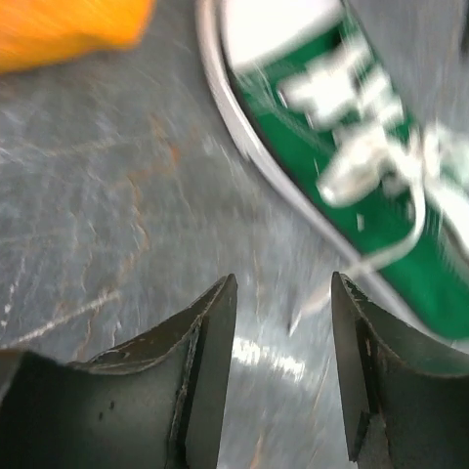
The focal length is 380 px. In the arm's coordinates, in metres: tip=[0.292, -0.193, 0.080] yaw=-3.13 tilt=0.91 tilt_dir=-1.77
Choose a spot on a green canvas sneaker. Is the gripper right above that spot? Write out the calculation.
Green canvas sneaker: pixel (312, 107)
Where the gripper would land: (252, 268)
Offset right in the image: about 0.022 m
Offset up in the image: about 0.082 m
Image right, in the arm's axes = (cos(yaw), sin(yaw)) = (cos(-3.13), sin(-3.13)) = (-1.000, -0.012)
Image up, in the arm's axes = (-sin(yaw), cos(yaw)) = (0.012, -1.000)
Move = offset right * image right + offset up * image up = 0.022 * (-1.000, -0.012) + 0.082 * (0.012, -1.000) = (-0.021, -0.082) m
Goal = tip + move = (0.292, -0.193) + (-0.021, -0.082) = (0.271, -0.275) m
Distance to move = sqrt((-0.021)^2 + (-0.082)^2) = 0.085 m
Lined up (within 0.02 m)? 0.085 >= 0.02, so no
